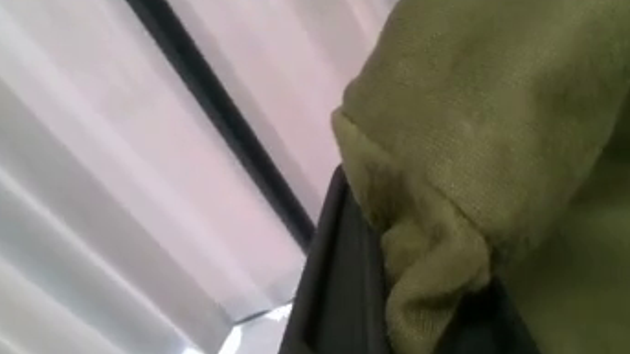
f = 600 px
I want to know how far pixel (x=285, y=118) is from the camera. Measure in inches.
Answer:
I'd estimate 51.1 inches.
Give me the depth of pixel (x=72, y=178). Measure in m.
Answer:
Somewhere near 1.303 metres.
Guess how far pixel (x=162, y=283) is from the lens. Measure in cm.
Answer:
Roughly 149.1 centimetres.
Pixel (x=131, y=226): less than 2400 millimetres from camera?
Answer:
yep
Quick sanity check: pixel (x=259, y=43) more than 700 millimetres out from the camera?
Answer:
yep
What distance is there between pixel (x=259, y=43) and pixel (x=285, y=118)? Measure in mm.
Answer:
That's roughly 182 millimetres.
